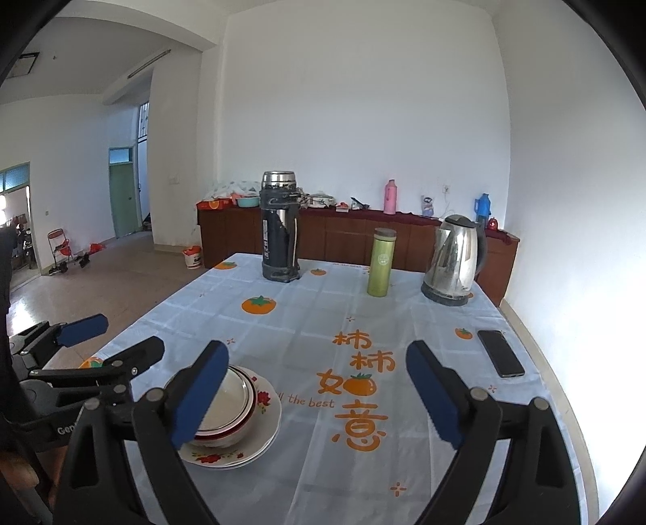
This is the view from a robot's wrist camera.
(1) Slicing the image top to bottom at a point between the dark phone and the black thermos jug, would the dark phone be in the left or right half?
Solution: right
(2) Is the steel kettle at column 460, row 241's pixel column index in the image lower than the black thermos jug's?
Solution: no
(3) Is the dark phone closer to the image's right edge than to its left edge?
Solution: yes
(4) If the camera rolled a full turn around its lens axis, which side of the image would the steel kettle be on, right or left?
Solution: right
(5) If rows were numbered upward starting from the bottom edge, which of the dark phone or the black thermos jug would be in a higher-numbered row?
Solution: the black thermos jug
